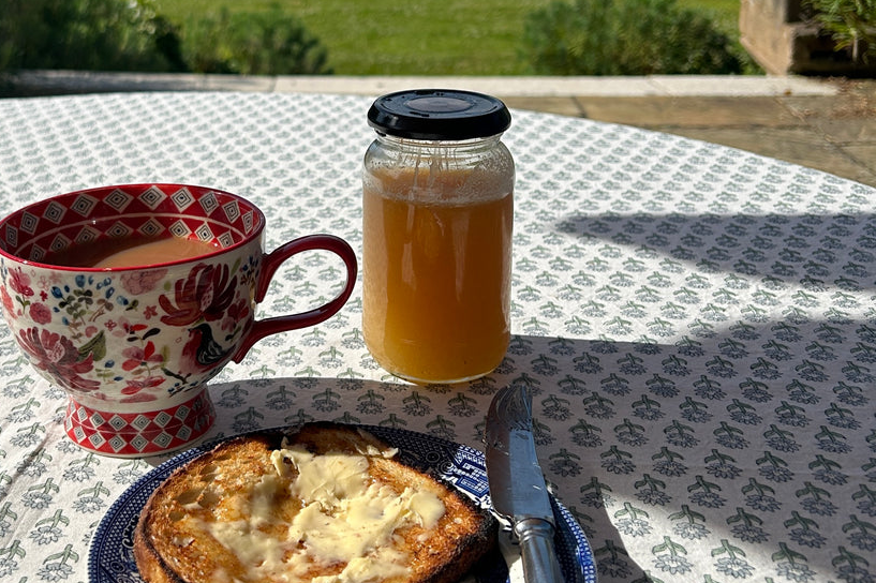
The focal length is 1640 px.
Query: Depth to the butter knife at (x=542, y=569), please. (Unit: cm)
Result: 57.1 cm
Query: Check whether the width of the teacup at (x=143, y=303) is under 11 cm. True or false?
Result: false
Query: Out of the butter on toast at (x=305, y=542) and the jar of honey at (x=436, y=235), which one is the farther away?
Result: the jar of honey
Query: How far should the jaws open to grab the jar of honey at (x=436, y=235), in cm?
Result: 6.9 cm
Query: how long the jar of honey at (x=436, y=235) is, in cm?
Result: 13.3 cm
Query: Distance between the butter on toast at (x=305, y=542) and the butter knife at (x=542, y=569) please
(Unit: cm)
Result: 8.9 cm
